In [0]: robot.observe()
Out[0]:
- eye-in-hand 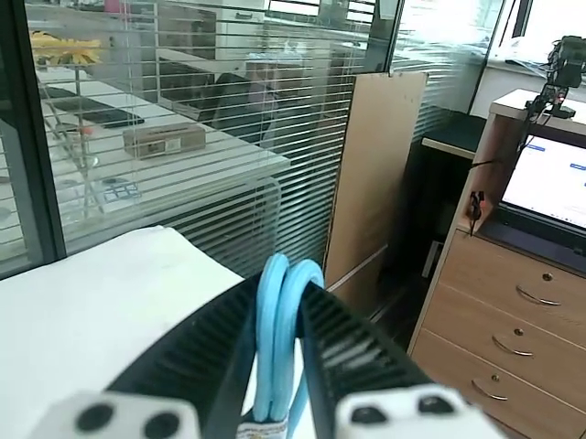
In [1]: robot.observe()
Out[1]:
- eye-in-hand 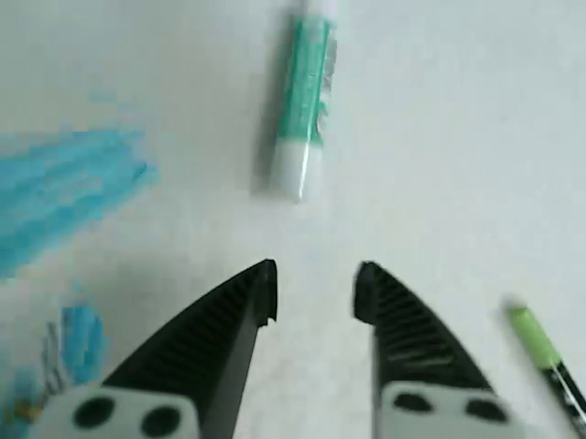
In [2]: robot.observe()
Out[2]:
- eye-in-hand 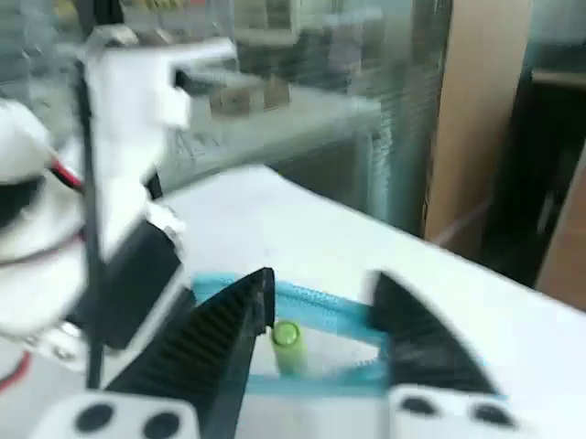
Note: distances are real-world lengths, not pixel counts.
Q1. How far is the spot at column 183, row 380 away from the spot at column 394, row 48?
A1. Roughly 3.4 feet.

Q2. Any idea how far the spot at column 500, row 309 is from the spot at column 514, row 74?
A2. Roughly 4.0 feet.

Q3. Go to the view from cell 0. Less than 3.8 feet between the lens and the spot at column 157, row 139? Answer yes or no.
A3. Yes.

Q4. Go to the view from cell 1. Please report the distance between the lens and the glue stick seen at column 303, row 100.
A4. Roughly 0.6 feet.

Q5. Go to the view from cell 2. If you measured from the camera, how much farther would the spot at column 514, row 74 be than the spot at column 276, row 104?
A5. Roughly 1.8 feet.

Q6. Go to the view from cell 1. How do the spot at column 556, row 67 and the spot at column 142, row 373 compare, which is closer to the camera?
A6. The spot at column 142, row 373.

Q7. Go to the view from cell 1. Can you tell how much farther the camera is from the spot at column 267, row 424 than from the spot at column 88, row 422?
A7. Roughly 0.4 feet.

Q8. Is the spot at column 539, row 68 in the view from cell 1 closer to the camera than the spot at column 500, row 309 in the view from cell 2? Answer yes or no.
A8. Yes.

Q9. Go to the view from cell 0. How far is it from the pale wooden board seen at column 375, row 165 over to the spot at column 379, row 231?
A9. Roughly 1.2 feet.

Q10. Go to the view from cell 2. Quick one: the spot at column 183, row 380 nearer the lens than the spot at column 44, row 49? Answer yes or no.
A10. Yes.

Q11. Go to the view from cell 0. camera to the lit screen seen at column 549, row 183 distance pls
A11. Roughly 4.2 feet.

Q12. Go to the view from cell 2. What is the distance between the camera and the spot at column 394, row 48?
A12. Roughly 3.2 feet.

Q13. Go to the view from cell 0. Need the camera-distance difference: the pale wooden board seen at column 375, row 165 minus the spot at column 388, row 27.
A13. Roughly 0.7 feet.

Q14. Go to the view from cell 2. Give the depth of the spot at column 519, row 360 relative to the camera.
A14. Roughly 1.2 feet.

